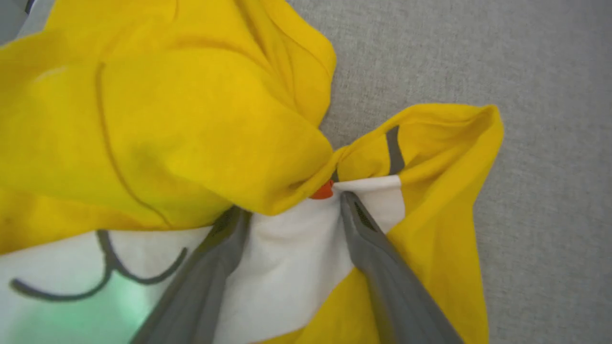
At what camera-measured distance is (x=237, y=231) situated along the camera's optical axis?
8.2cm

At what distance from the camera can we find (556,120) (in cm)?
11.4

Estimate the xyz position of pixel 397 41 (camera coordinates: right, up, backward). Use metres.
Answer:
(0.048, 0.064, -0.118)

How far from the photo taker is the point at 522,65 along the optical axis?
0.119 m

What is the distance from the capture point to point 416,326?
54mm

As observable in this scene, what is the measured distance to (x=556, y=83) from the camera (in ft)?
0.389

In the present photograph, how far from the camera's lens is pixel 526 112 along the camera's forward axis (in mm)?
114

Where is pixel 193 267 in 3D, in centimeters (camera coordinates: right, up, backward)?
(-3.1, -2.9, -6.7)

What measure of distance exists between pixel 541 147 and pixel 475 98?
41 mm

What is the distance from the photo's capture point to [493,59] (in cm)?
11.9

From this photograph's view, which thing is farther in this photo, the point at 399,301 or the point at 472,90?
the point at 472,90

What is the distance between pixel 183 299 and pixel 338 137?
0.078m

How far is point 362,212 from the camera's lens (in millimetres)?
91

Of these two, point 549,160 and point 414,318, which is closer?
point 414,318

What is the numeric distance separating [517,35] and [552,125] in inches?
2.15

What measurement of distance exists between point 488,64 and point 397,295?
0.416 feet

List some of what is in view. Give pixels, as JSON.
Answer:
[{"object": "garment", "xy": [167, 120]}]
